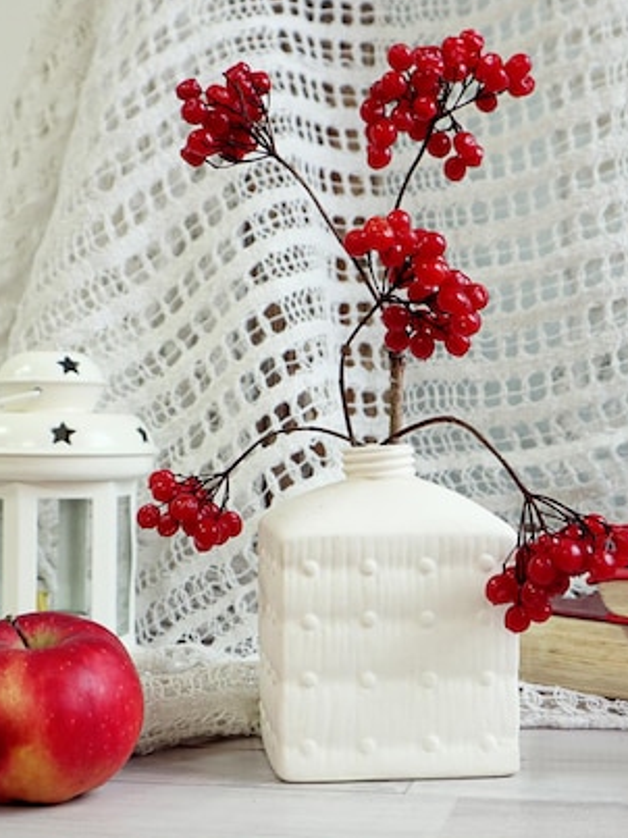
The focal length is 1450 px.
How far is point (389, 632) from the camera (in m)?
0.75
